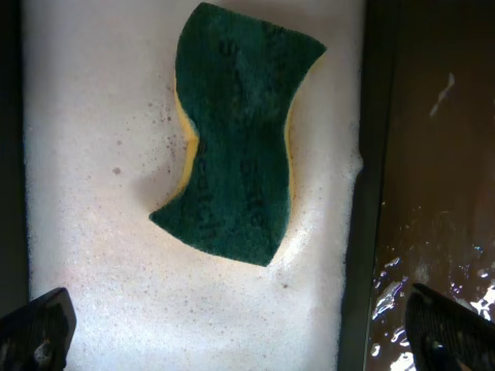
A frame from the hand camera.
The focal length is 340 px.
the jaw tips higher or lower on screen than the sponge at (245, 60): lower
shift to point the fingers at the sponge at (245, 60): 3 mm right; 56 mm up
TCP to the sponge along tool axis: 99 mm
